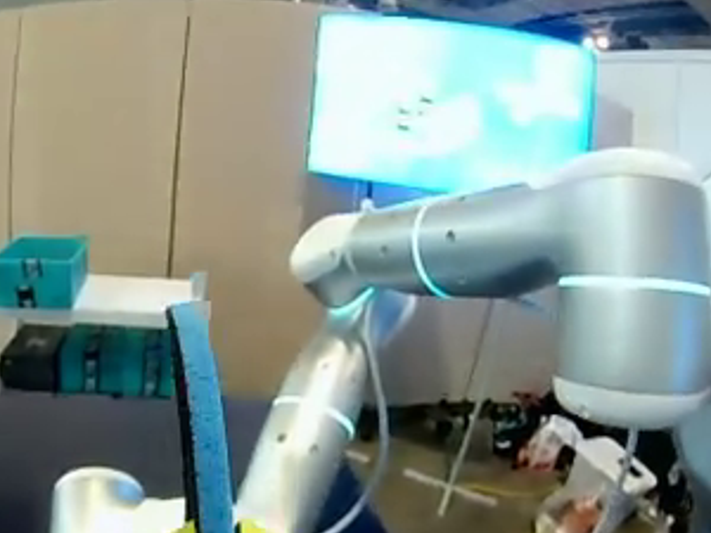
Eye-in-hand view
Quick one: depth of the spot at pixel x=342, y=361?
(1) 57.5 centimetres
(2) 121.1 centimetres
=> (1)
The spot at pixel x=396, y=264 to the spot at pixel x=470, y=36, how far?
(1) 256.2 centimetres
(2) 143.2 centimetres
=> (2)
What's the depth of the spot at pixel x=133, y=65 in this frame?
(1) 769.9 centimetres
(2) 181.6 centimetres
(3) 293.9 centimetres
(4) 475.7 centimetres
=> (2)
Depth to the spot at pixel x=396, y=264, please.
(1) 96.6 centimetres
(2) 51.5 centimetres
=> (2)
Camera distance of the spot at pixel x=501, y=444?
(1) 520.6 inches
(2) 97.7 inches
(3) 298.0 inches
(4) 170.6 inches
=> (2)
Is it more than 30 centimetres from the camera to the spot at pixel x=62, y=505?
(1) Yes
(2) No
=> (1)
